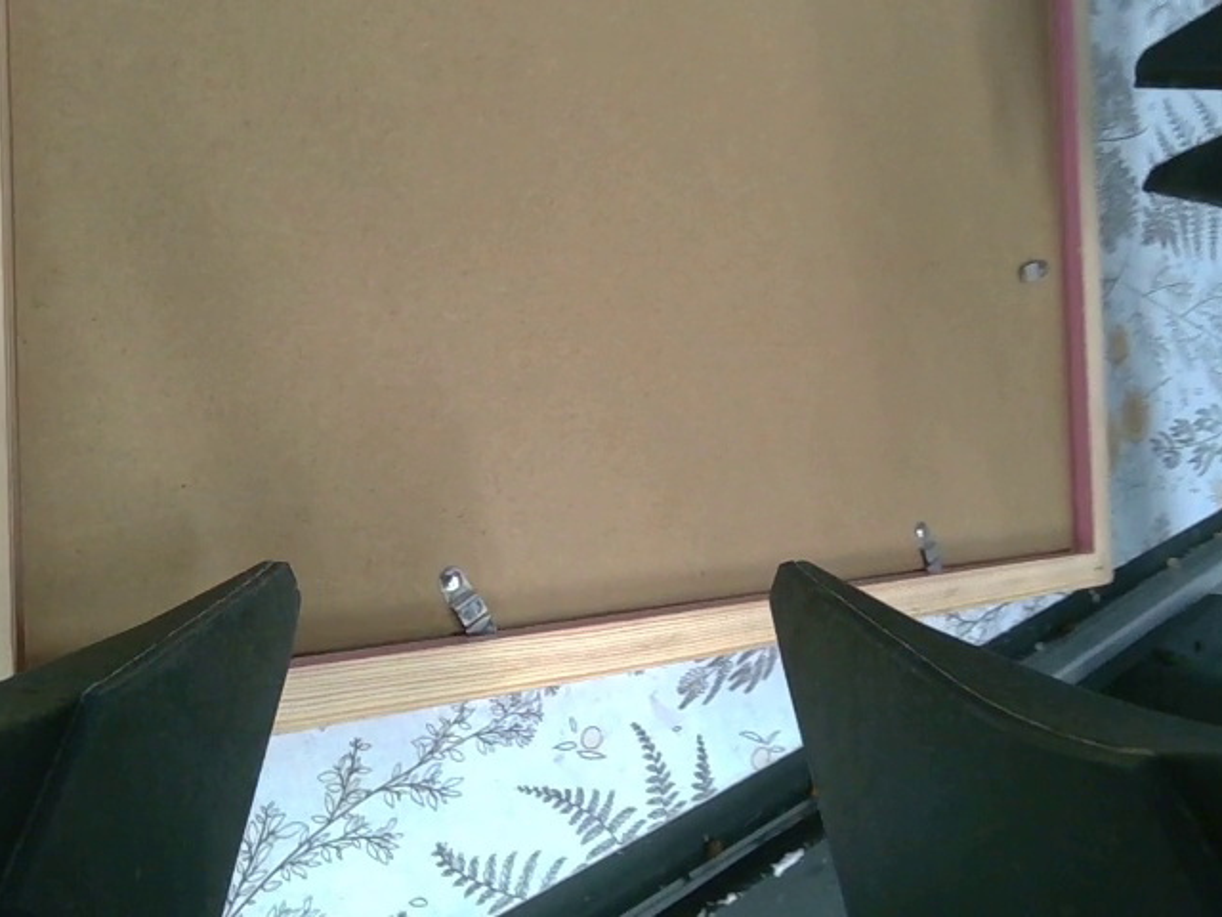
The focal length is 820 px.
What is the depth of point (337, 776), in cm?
21.6
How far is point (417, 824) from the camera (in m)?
0.226
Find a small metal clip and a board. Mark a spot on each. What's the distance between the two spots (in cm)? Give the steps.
Small metal clip: pixel (464, 602), depth: about 23.3 cm
Board: pixel (526, 291), depth: about 24.7 cm
Difference in the image plane: about 9.3 cm
Depth difference = 24.7 - 23.3 = 1.4 cm
Straight-line distance = sqrt(difference in the image plane^2 + depth difference^2) = sqrt(9.3^2 + 1.4^2) = 9.4 cm
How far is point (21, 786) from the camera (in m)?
0.070
